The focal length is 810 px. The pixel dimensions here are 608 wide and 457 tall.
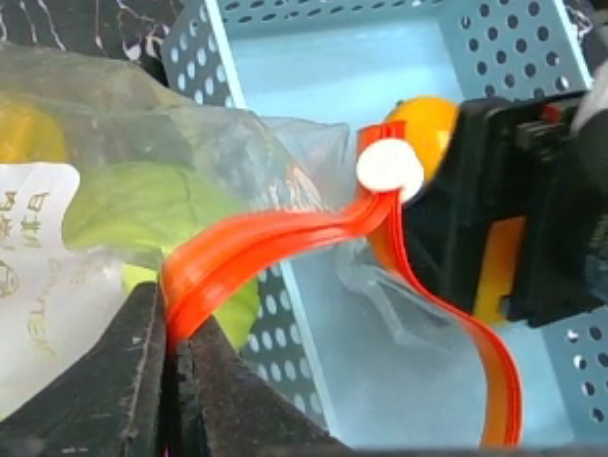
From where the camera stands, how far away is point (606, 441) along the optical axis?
47.3cm

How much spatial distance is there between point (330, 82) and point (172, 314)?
0.354 meters

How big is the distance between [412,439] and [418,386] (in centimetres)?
2.8

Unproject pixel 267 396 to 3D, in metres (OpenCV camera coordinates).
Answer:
(-0.004, 0.019, 0.094)

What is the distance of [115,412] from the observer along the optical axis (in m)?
0.086

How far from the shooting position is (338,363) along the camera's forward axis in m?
0.427

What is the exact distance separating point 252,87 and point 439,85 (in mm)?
127

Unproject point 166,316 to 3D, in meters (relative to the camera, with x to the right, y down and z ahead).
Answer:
(-0.022, 0.014, 0.128)

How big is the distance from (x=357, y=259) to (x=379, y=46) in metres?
0.144

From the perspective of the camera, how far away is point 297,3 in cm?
42.7

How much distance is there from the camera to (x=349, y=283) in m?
0.434

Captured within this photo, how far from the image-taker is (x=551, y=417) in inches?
19.05

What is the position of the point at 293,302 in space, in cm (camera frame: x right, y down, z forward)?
(-0.5, 3.0, 33.3)

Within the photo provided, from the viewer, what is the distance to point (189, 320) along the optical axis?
0.123 metres

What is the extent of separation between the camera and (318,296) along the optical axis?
430 millimetres

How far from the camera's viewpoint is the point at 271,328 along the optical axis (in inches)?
13.83
